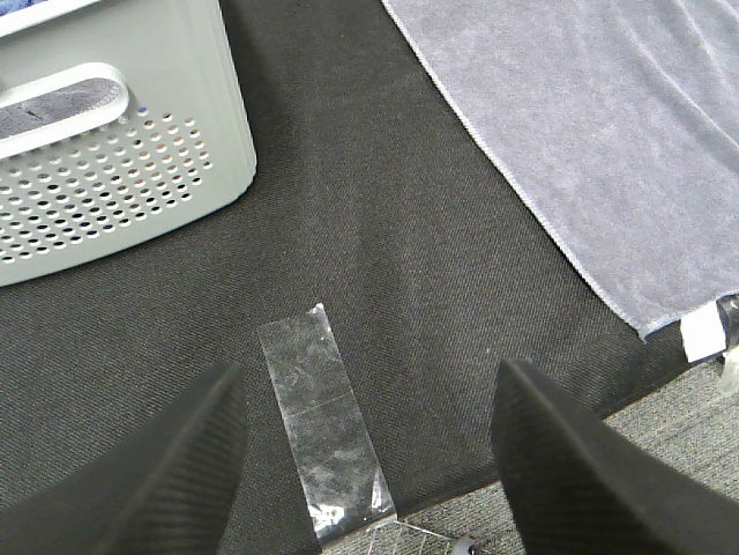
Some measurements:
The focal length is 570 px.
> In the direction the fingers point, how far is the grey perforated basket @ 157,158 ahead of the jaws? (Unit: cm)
roughly 23.0 cm
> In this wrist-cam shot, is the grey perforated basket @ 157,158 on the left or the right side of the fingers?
left
